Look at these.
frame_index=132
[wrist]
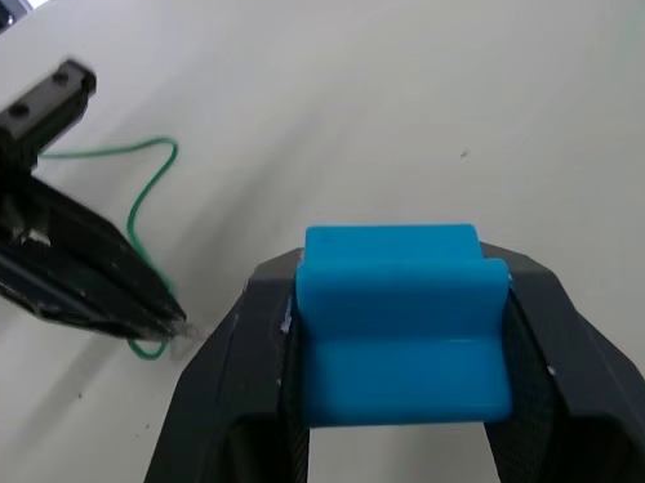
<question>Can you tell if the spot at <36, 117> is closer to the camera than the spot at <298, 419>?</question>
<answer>No.</answer>
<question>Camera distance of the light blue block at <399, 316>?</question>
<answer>Approx. 73 millimeters.</answer>
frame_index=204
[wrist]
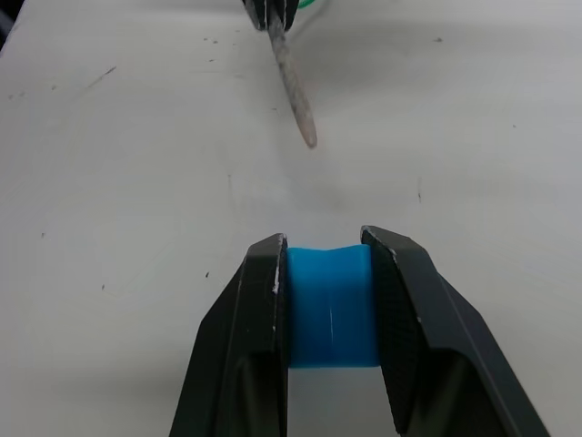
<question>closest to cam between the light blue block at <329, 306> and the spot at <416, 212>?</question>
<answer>The light blue block at <329, 306>.</answer>
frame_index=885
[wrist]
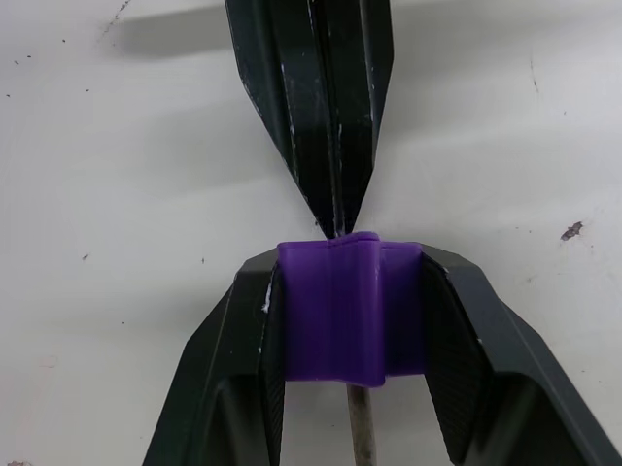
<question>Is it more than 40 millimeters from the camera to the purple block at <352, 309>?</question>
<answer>Yes.</answer>
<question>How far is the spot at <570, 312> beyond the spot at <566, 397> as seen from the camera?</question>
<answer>Approx. 44 millimeters.</answer>
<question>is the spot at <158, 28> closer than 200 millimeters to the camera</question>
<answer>Yes.</answer>
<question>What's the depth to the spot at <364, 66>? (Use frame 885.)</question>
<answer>Approx. 79 millimeters.</answer>
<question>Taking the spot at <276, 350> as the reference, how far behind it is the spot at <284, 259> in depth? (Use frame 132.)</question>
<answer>Approx. 21 millimeters.</answer>
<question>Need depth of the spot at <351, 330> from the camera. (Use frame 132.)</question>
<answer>Approx. 74 millimeters.</answer>
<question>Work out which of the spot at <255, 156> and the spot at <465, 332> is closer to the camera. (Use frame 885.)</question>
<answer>The spot at <465, 332>.</answer>
